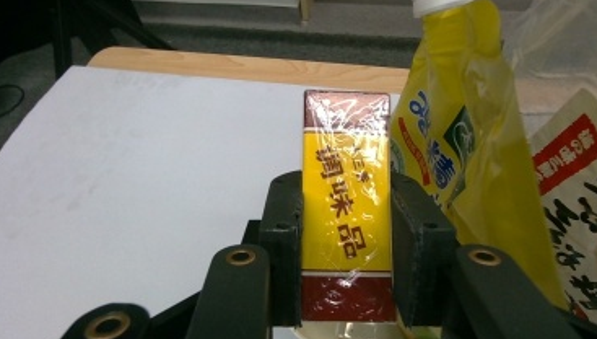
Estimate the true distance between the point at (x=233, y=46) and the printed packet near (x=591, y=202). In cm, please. approximately 144.2 cm
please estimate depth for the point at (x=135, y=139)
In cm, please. approximately 37.3 cm
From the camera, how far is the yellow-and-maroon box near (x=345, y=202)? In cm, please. approximately 9.4 cm
